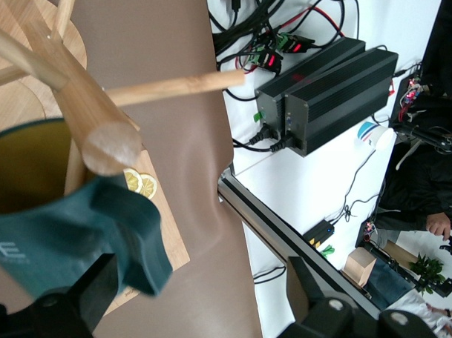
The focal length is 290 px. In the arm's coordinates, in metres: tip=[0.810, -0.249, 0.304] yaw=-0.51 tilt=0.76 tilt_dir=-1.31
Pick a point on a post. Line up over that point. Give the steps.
Post: pixel (93, 124)
Where the gripper would land: (81, 101)
Offset right in the image ≈ -0.030 m (measured in the arm's xy plane; from this camera angle, the point appears right of the landing spot)
Offset up in the image ≈ 0.093 m (measured in the arm's xy plane; from this camera angle, the point appears below the landing spot)
Image right, in the arm's axes = (cos(yaw), sin(yaw)) = (cos(-0.51), sin(-0.51)) = (0.873, -0.488)
Image up, in the arm's axes = (-sin(yaw), cos(yaw)) = (0.488, 0.873)
Move = offset right · image right + offset up · image up = -0.030 · (0.873, -0.488) + 0.093 · (0.488, 0.873) = (0.019, 0.096) m
Target = tip + move = (0.810, -0.249) + (0.019, 0.096) = (0.829, -0.153) m
Length of the move = √(0.019² + 0.096²) = 0.098 m
Lined up before the move (within 0.02 m)? 0.098 ≥ 0.02, so no
